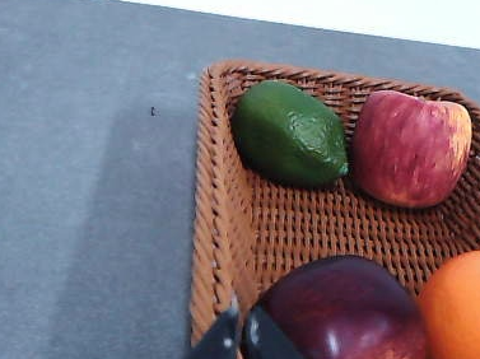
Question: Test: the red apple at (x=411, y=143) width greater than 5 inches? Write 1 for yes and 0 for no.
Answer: 0

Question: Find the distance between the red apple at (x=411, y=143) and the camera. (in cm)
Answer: 33.5 centimeters

